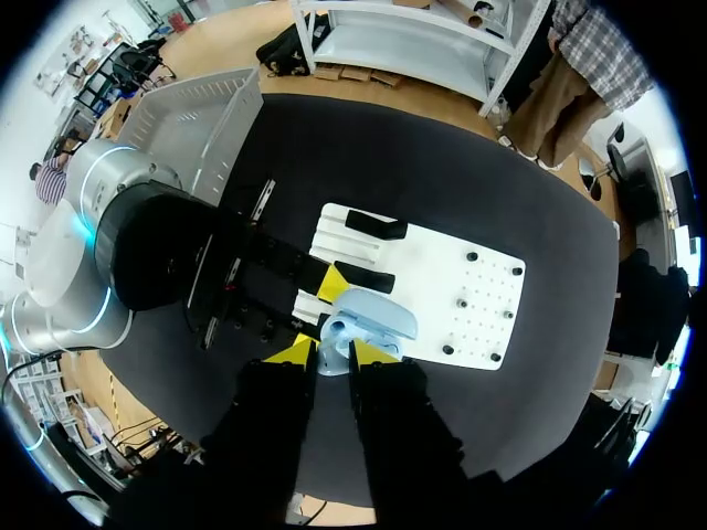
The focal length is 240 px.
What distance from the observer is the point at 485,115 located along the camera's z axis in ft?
3.396

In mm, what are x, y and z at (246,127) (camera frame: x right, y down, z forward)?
(-148, -207, 309)

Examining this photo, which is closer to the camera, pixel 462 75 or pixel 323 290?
pixel 323 290

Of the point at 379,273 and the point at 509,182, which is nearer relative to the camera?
the point at 379,273

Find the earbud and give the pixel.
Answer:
[333, 358]

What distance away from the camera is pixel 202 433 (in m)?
0.268

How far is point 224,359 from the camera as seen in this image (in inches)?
10.98

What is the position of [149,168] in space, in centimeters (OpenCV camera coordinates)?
(-15.5, -7.3, 13.2)

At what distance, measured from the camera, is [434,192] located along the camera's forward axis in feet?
0.935

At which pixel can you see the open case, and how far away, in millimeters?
(372, 316), 117 millimeters

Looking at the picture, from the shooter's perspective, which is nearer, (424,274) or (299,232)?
(424,274)

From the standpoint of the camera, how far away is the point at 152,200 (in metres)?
0.082

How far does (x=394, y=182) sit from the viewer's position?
0.952ft

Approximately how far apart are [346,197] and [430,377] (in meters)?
0.259

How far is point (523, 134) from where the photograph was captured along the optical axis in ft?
2.754

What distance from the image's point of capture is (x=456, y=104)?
1.083 m

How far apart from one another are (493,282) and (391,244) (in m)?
0.149

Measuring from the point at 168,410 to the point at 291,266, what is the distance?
428mm

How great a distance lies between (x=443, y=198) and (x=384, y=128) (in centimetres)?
13.3
